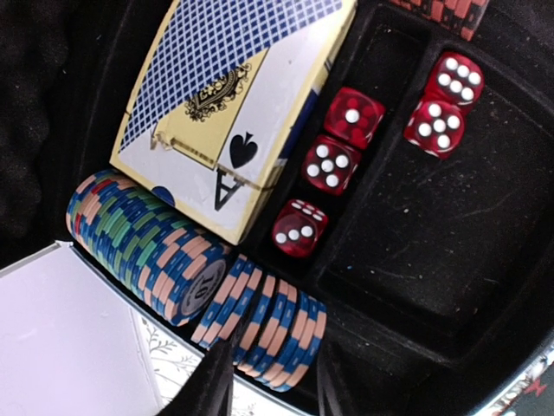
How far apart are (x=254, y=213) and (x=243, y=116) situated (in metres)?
0.03

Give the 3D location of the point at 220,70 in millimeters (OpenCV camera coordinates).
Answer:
(-18, -43, 88)

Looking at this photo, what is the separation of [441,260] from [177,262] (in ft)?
0.32

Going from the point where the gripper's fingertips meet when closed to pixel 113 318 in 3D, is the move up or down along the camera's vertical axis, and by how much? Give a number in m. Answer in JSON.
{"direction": "down", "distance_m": 0.050}

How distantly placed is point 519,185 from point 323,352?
0.09 metres

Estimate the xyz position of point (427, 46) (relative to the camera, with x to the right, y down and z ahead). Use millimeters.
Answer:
(48, -50, 75)

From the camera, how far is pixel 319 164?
0.09 m

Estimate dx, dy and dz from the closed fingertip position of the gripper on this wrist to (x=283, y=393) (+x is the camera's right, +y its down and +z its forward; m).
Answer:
(0.003, 0.027, 0.013)

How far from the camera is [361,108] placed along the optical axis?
8.5 centimetres

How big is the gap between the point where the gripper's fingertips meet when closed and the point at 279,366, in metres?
0.005

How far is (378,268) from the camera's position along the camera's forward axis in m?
0.11

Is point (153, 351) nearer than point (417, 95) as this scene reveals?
No

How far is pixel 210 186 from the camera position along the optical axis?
0.10 m

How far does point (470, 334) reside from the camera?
0.09 metres

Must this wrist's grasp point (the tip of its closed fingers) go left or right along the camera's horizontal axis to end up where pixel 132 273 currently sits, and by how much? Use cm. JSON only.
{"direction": "left", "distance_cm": 5.3}

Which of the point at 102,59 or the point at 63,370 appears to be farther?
the point at 63,370

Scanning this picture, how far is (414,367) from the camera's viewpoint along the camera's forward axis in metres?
0.11

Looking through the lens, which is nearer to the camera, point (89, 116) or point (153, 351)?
point (89, 116)

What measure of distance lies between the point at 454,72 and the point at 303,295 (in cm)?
9.1

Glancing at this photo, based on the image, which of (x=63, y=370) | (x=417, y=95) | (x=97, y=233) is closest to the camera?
(x=417, y=95)

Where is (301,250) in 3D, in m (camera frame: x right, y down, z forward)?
(0.009, 0.016, 0.100)

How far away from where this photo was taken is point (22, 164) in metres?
0.10

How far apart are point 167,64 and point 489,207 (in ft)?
0.42

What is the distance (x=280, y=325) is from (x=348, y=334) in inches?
1.69

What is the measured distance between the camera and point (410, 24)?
0.08 meters

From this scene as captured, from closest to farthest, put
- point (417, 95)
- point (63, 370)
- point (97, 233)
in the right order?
point (417, 95) → point (97, 233) → point (63, 370)

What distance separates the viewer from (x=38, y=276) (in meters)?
0.15
